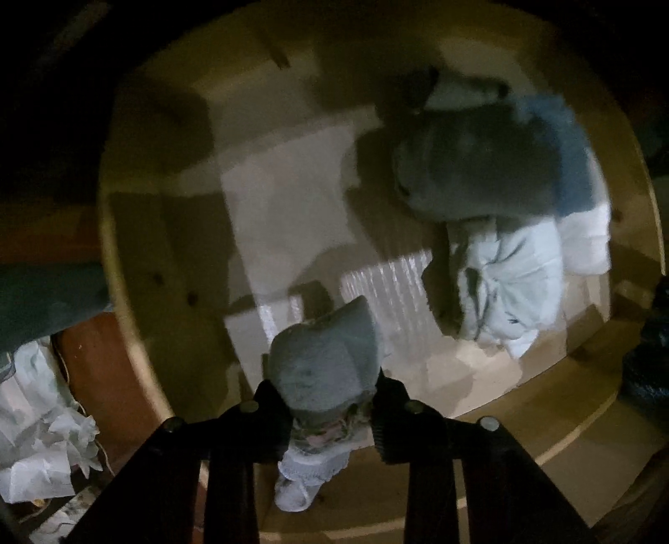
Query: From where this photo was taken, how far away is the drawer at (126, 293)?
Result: 7.9 centimeters
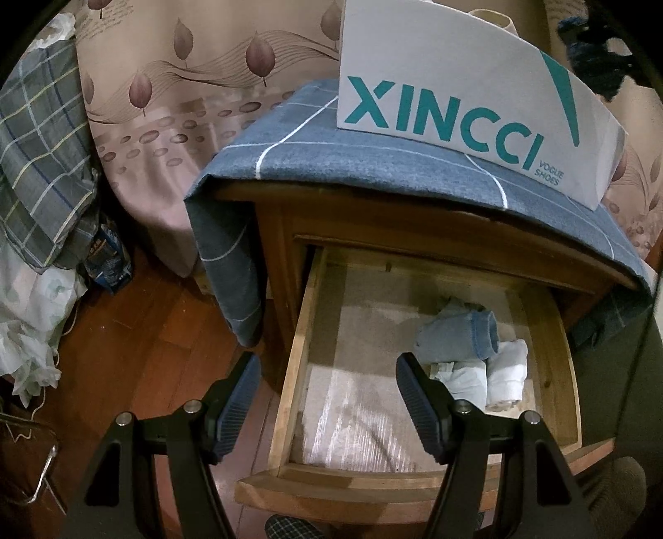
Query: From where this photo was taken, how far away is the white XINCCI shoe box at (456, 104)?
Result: 12.7 centimeters
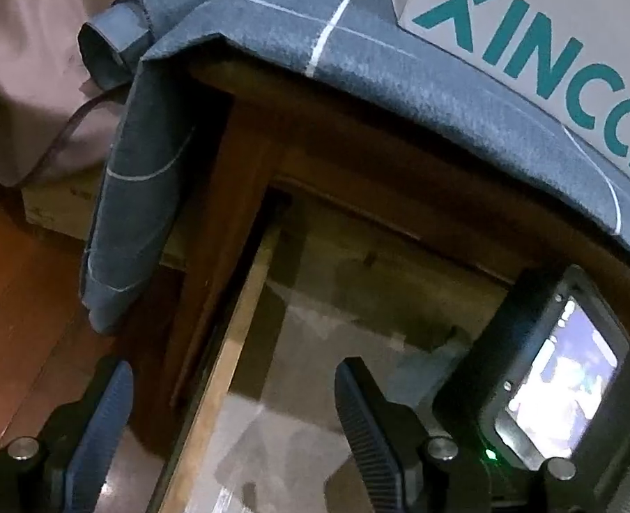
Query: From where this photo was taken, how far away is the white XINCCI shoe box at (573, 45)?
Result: 15.9 centimeters
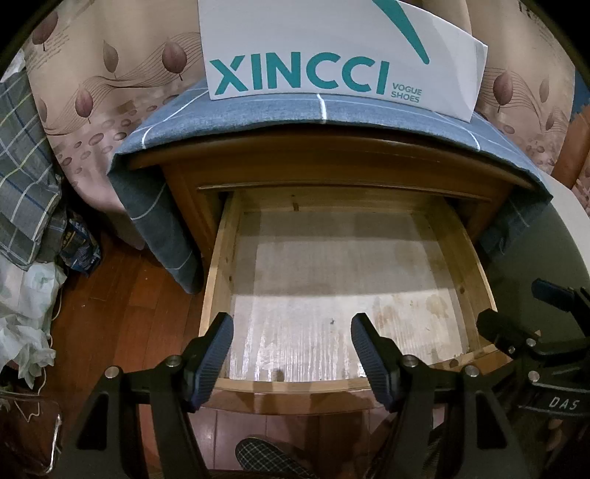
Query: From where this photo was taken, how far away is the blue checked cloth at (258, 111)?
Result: 12.0 centimeters
